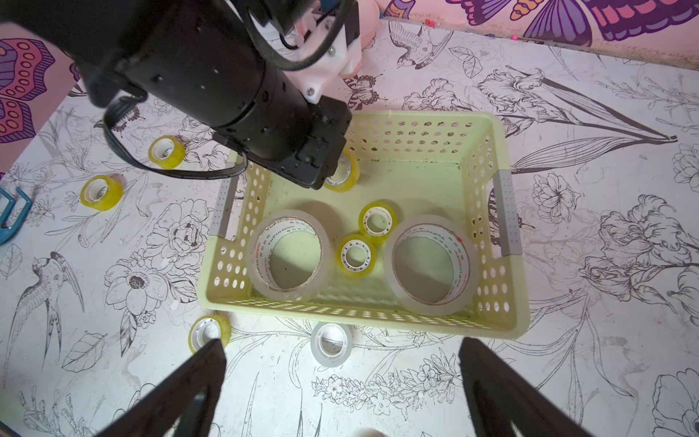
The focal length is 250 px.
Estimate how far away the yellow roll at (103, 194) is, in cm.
37.2
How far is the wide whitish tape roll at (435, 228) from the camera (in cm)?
25.6
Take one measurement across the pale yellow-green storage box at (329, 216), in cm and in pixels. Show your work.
Physical size ≈ 29.8 cm
Edge pixels: (216, 210), (518, 226)
Size in the image = √((518 − 216)² + (226 − 210)²) = 302 px
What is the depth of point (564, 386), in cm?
25.3
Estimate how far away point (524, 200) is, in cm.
31.6
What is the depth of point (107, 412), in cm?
28.6
